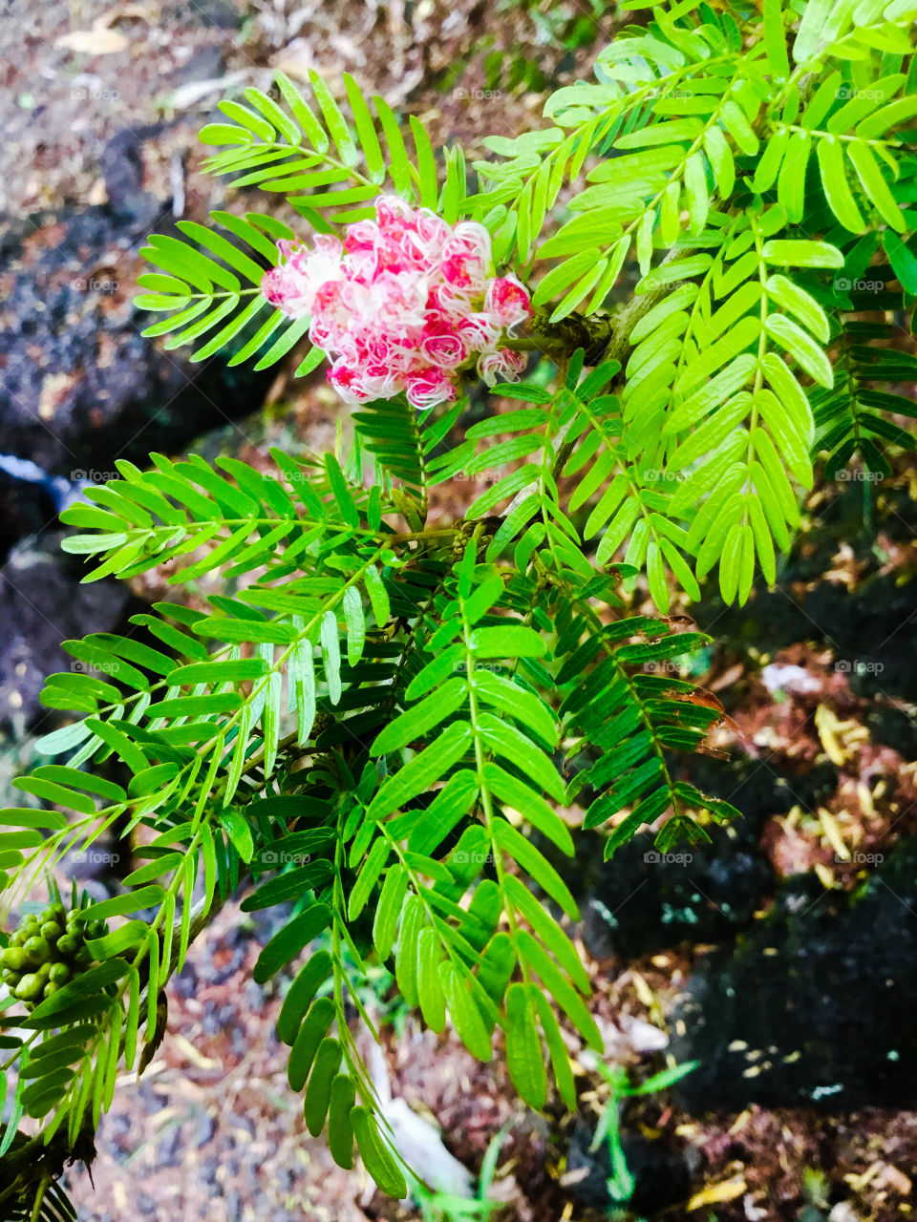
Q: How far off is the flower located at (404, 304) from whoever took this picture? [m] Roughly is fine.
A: About 0.14 m
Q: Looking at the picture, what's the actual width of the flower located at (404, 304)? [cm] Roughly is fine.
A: About 3 cm
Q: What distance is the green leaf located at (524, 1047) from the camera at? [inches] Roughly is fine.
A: About 4 in
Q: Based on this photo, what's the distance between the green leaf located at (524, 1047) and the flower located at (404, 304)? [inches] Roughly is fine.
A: About 4 in
